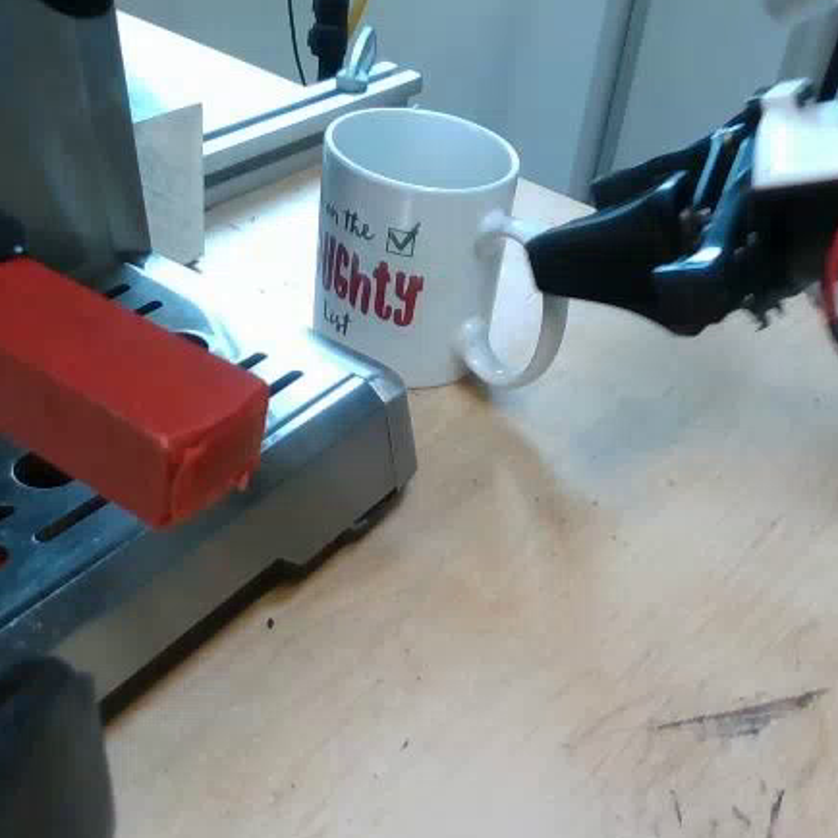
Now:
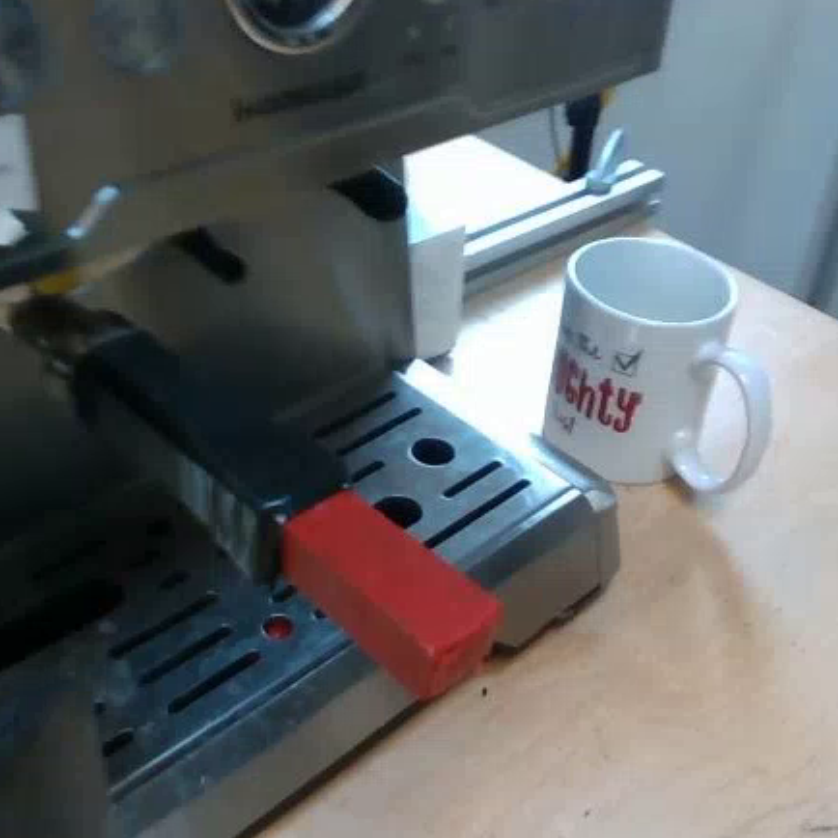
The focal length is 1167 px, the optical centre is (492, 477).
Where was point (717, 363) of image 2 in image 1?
[503, 234]
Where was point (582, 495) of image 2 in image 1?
[365, 383]
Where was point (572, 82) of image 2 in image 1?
out of view
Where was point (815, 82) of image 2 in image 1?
[561, 17]
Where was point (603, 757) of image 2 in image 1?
[418, 680]
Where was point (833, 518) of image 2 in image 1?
[638, 408]
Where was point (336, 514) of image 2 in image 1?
[6, 285]
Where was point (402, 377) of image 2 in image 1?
[136, 269]
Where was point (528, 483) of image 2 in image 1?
[300, 374]
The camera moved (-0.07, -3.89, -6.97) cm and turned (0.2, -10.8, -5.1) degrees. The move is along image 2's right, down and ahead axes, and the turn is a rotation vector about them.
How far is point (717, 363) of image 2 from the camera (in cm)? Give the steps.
Same point in image 1: (503, 234)
Lens distortion: small
Without the rotation = (503, 234) rotated by (-0.2, 10.8, 5.1) degrees = (748, 245)
Parallax in y = 245 − 363 = -118 px
Pixels from centre = 245 − 477 = -232 px
Depth = (focal length × move down − pixels from centre × move ahead) ÷ parallax = (1167 × (-3.89) − (-232) × (-6.97)) ÷ (-118) = (-4539.63 − 1617.04) ÷ (-118) = -6156.67 ÷ (-118) = 52.2 cm
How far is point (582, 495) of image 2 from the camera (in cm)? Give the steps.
Same point in image 1: (365, 383)
Lens distortion: small
Without the rotation = (365, 383) rotated by (-0.2, 10.8, 5.1) degrees = (594, 386)
Parallax in y = 386 − 495 = -109 px
Pixels from centre = 386 − 477 = -91 px
Depth = (focal length × move down − pixels from centre × move ahead) ÷ parallax = (1167 × (-3.89) − (-91) × (-6.97)) ÷ (-109) = (-4539.63 − 634.27) ÷ (-109) = -5173.9 ÷ (-109) = 47.5 cm
